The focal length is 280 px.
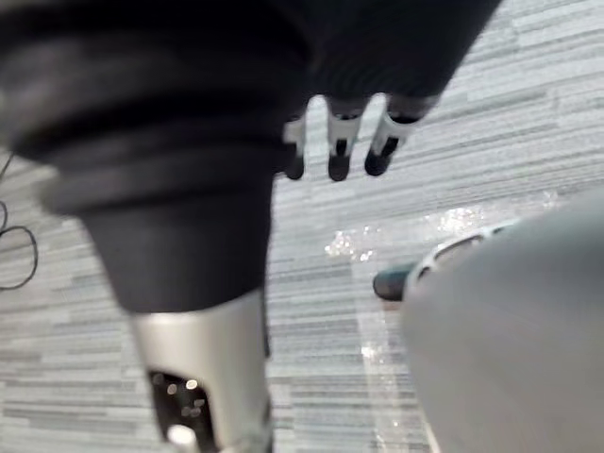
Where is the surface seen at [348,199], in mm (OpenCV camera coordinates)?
(123, -87, 649)

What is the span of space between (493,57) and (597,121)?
0.244 m

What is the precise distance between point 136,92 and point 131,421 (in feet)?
2.984

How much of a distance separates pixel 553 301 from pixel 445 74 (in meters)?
0.105

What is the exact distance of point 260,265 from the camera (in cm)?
6.1

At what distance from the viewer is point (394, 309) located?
0.568 metres

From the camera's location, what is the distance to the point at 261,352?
0.209 feet

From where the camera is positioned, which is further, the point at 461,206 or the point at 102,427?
the point at 102,427

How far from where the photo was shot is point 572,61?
22.26 inches

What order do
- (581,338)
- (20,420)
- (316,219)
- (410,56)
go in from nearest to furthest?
(410,56), (581,338), (316,219), (20,420)

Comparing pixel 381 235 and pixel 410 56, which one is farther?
pixel 381 235

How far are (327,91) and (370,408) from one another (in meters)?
0.606

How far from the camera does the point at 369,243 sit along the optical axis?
2.006 ft

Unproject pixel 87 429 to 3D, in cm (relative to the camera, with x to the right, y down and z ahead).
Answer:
(-55.3, 51.3, 74.1)

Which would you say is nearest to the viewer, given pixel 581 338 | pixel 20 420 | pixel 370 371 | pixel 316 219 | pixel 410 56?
pixel 410 56

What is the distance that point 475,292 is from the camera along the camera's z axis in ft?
0.528

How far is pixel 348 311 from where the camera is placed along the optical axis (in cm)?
59.6

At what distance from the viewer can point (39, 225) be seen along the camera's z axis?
99.7cm

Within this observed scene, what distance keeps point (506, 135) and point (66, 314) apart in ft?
4.070

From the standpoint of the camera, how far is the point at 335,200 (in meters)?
0.658

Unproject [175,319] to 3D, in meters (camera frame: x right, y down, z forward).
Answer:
(-0.022, 0.015, 0.052)

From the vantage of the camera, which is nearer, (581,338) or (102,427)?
(581,338)

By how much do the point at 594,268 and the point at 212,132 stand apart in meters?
0.152
